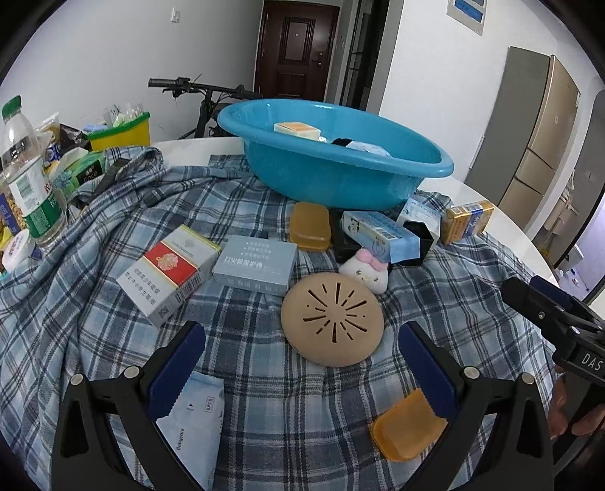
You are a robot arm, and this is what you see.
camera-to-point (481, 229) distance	10.8 inches
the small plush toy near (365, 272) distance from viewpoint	7.8 inches
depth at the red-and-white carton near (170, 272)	6.6 inches
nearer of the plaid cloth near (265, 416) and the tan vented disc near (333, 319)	the plaid cloth
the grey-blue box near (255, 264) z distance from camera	7.4 inches
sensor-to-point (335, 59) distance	99.9 inches
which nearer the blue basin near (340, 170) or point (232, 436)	point (232, 436)
